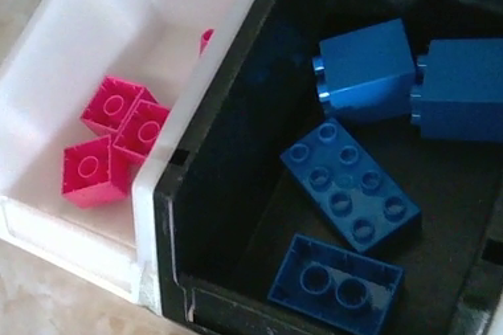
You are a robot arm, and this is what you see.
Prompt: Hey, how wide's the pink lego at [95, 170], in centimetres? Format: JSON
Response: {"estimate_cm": 3.9}

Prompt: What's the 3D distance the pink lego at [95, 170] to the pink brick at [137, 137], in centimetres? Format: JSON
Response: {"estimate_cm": 3.0}

